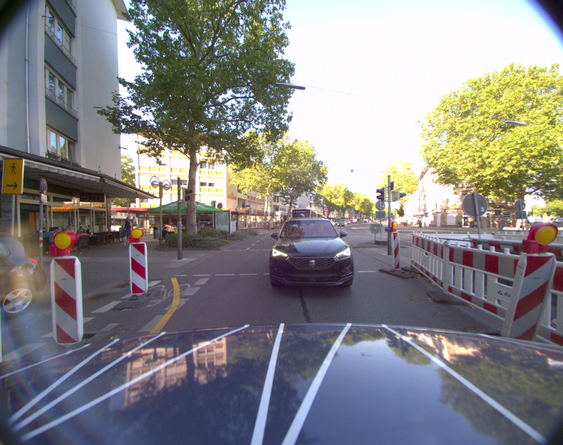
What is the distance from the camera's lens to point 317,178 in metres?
43.4

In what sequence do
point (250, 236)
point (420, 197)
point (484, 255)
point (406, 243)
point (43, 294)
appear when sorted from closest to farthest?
point (43, 294)
point (484, 255)
point (406, 243)
point (250, 236)
point (420, 197)

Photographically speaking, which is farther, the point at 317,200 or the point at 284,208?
the point at 317,200

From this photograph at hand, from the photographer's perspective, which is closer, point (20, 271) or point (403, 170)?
point (20, 271)

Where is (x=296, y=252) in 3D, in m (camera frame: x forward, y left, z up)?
(4.30, -0.29, -0.60)

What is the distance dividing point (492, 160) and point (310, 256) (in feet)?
105

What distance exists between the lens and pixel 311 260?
12.6 feet

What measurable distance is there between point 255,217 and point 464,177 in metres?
37.4

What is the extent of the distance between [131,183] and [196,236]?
4562 cm

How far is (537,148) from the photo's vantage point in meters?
20.3

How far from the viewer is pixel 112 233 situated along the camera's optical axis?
14538 mm

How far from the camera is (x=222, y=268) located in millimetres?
7175

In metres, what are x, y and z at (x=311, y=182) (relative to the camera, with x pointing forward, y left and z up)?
(43.98, -6.46, 9.36)

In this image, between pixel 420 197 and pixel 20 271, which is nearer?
pixel 20 271

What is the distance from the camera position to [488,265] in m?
2.79

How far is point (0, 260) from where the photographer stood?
126 inches

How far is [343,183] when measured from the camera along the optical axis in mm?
78245

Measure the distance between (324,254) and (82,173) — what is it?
10306 millimetres

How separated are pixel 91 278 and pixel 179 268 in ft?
7.75

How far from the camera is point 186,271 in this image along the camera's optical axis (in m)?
6.79

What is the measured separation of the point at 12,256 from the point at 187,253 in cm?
688

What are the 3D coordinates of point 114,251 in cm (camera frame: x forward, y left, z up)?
(1111, 944, -149)

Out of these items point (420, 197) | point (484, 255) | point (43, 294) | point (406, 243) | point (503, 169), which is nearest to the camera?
point (43, 294)
